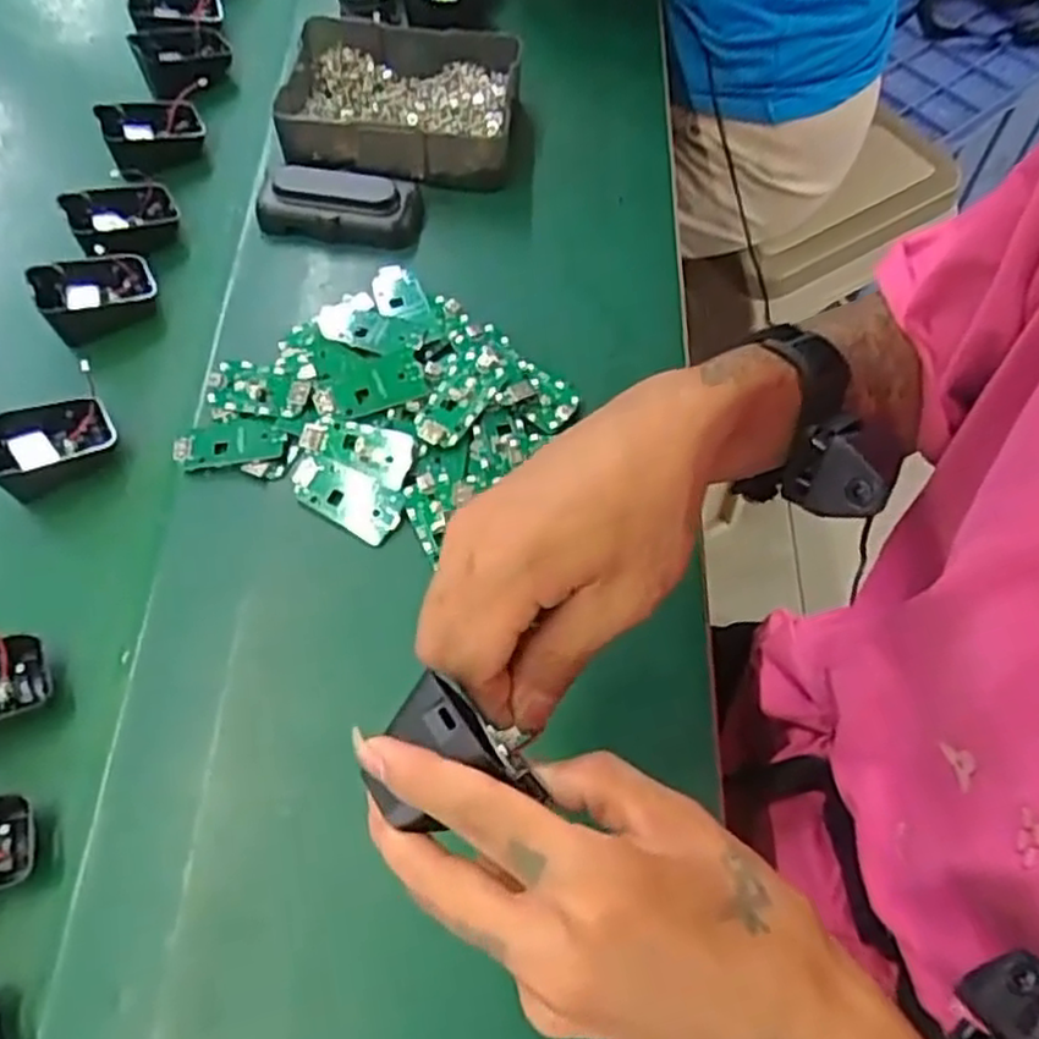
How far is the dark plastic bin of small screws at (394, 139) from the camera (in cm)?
61.4
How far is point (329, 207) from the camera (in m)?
0.554
